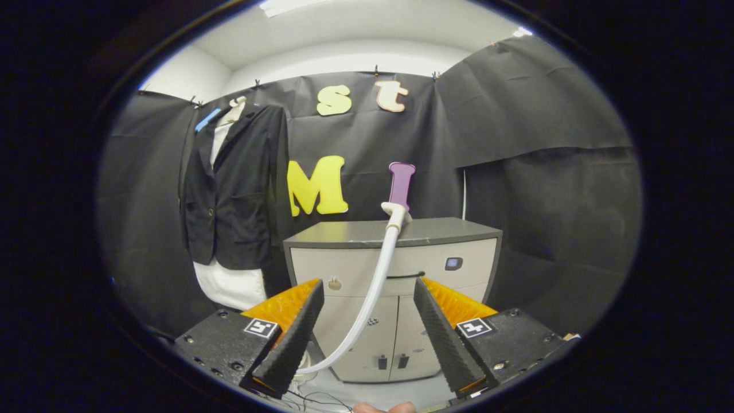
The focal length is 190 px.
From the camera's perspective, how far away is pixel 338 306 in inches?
15.63

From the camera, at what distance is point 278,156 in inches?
19.36

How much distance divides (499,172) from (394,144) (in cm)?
55.1

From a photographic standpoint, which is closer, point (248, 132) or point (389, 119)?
point (248, 132)

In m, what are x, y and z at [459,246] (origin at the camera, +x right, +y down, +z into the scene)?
(0.204, 0.102, 0.394)

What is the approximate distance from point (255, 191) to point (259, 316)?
473 millimetres

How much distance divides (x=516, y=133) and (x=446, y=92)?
0.575m

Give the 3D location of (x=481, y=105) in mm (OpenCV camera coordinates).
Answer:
(512, -552, 609)

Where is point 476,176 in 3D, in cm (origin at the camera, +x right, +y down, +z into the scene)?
(52.3, -18.4, 80.7)

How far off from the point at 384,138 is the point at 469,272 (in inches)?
31.95

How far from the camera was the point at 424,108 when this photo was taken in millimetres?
898

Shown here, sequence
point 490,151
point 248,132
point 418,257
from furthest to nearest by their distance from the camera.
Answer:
point 490,151
point 248,132
point 418,257

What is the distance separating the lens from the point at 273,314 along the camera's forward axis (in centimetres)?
8.0

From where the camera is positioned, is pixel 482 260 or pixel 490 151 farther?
pixel 490 151

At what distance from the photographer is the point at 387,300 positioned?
0.396 metres

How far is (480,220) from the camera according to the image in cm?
81.1

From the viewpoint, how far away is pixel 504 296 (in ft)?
1.923

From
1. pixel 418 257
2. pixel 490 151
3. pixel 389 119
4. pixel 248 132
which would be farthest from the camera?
pixel 389 119

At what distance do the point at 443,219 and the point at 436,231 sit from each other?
225mm

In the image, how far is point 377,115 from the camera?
88.4 cm

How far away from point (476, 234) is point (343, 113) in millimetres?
912

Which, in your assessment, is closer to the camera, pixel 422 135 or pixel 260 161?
pixel 260 161

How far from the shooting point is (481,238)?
1.289 feet
